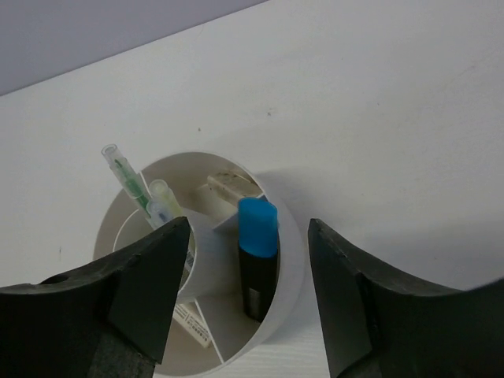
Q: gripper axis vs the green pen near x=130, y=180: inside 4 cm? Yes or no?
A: no
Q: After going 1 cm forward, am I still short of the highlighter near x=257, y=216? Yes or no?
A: yes
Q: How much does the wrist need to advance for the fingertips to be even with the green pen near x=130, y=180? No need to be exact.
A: 3 cm
